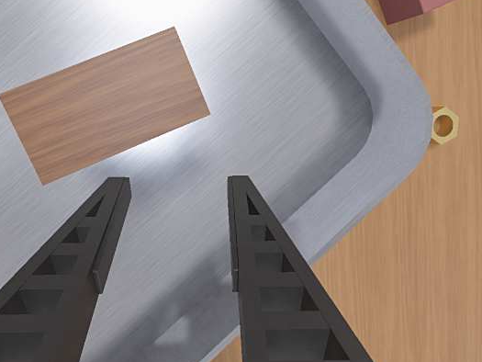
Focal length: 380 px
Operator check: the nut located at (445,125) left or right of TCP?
Right.
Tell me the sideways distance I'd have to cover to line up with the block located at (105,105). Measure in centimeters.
Left 3.8 centimeters.
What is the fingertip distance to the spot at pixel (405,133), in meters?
0.134 meters.
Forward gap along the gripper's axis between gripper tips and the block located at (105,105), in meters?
0.064 meters.
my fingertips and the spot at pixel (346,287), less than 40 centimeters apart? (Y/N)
Y.
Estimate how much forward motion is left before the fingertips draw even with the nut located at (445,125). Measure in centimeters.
11.1 centimeters.
